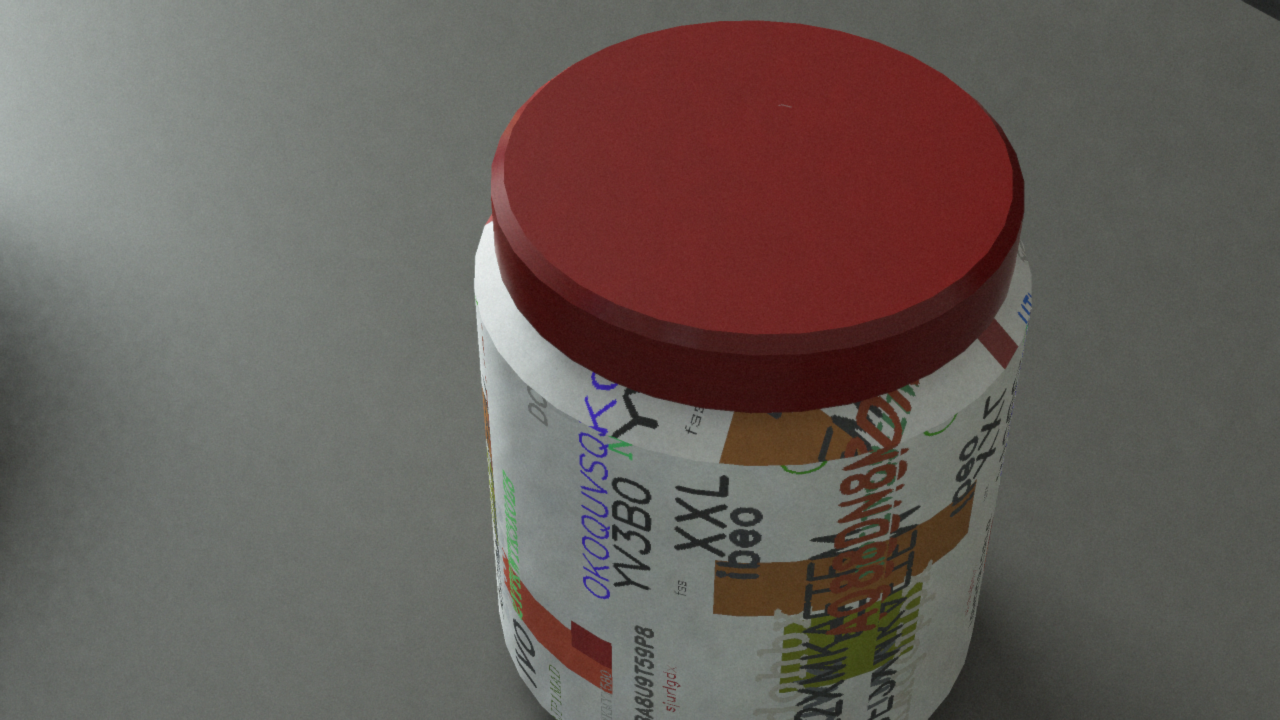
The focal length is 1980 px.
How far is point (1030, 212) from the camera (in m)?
0.450
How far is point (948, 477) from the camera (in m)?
0.293
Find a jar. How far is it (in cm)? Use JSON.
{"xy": [747, 375], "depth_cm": 26.9}
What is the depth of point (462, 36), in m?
0.501
